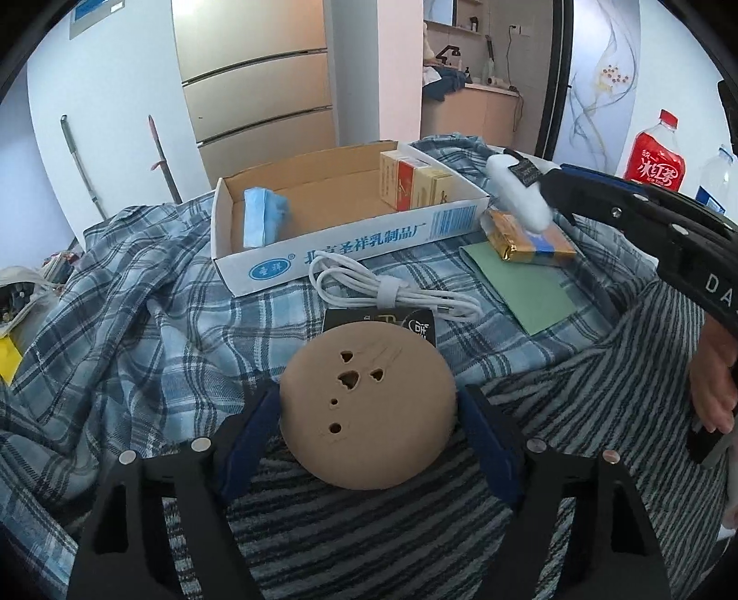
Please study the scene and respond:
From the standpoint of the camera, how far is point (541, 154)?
1.52m

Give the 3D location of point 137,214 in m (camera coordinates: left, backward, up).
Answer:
(0.328, -0.284, 0.137)

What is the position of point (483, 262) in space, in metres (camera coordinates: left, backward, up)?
(-0.092, -0.213, 0.039)

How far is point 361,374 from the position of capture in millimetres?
120

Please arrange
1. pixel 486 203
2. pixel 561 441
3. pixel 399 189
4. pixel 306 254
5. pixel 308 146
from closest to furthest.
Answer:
pixel 561 441 < pixel 306 254 < pixel 486 203 < pixel 399 189 < pixel 308 146

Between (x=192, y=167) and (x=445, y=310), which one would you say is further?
(x=192, y=167)

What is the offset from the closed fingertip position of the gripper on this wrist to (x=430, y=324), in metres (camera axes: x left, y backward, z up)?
(-0.035, -0.027, 0.027)

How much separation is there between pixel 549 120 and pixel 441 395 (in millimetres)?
2160

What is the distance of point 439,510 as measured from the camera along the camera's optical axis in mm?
94

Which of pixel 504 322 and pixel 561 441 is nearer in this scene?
pixel 561 441

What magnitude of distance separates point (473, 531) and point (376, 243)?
0.660ft

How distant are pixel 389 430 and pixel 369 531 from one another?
0.04 meters

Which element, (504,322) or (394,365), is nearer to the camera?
(394,365)

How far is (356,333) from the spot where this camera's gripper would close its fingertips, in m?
0.03

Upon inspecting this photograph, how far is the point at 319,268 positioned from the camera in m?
0.21

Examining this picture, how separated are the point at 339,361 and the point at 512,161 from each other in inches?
5.07

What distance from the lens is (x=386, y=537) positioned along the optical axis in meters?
0.08

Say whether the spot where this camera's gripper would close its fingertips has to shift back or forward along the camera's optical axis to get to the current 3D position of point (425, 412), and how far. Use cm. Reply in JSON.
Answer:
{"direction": "back", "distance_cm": 2.5}

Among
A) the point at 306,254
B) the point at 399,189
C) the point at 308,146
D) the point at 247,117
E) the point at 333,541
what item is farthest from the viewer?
the point at 308,146

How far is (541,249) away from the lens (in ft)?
0.67

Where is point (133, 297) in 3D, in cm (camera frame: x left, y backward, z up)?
(19.9, -17.8, 1.2)

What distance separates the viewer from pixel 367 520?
8.8 cm

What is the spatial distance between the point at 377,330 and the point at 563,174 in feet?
0.38

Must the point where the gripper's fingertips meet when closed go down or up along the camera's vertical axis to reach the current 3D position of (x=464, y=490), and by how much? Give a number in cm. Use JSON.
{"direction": "down", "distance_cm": 4.3}

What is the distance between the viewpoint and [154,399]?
15.0cm

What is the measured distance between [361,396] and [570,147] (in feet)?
7.03

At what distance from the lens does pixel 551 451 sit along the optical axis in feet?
0.21
